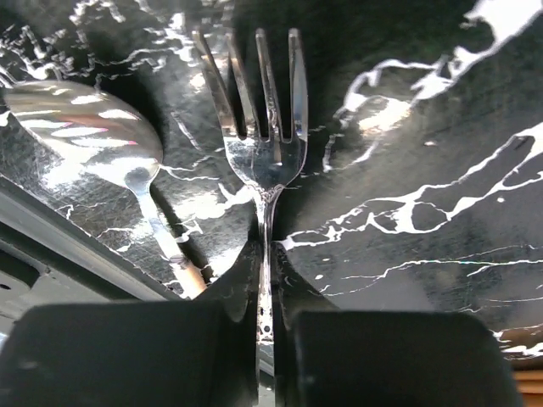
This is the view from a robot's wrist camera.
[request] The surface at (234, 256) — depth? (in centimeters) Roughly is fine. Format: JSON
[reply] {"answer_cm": 16}
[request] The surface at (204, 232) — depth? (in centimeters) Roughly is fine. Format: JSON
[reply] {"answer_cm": 15}
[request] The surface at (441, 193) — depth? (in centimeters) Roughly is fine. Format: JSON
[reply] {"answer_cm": 12}
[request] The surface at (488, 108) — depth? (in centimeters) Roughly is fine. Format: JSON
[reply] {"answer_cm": 9}
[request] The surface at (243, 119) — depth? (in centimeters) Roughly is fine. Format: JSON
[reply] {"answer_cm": 10}
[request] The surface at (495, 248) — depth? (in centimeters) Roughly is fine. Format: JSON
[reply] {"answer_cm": 14}
